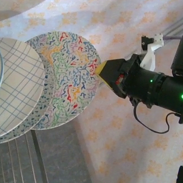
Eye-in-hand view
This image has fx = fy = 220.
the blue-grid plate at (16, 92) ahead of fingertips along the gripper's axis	34 cm
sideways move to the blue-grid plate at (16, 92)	14 cm to the left
